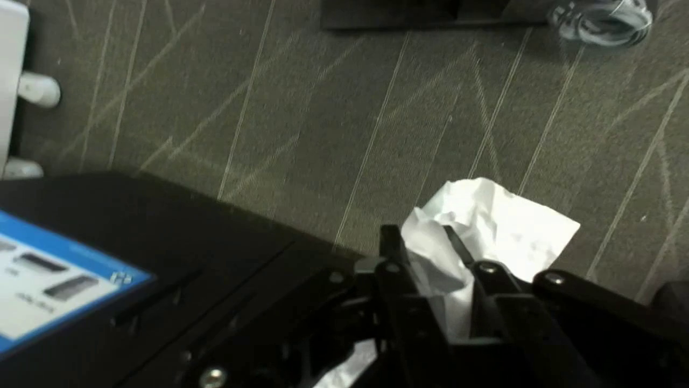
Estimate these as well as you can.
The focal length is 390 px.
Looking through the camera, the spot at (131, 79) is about 97 centimetres away.
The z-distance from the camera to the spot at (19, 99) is 103 centimetres.
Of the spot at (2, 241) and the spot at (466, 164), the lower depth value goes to the spot at (2, 241).
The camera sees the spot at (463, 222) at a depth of 17 centimetres.
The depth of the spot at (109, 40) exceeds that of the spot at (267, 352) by 87 centimetres.
